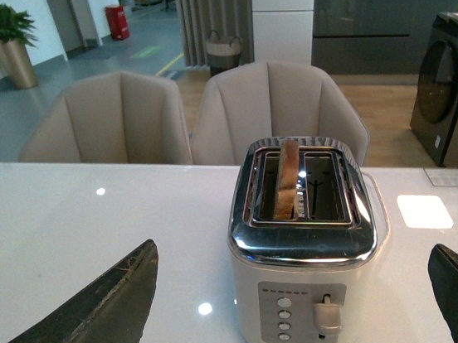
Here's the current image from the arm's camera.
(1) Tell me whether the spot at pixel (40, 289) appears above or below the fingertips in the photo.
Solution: below
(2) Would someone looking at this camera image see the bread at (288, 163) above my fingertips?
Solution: yes
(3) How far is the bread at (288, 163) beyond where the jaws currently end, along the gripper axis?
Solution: 0.265 metres
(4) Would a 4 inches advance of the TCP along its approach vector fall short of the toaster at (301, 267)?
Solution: yes
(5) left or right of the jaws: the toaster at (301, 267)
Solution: right
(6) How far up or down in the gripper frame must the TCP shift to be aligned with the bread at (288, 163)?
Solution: 0.105 metres down
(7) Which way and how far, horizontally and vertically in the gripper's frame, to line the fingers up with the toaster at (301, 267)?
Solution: 0.024 metres right and 0.148 metres down
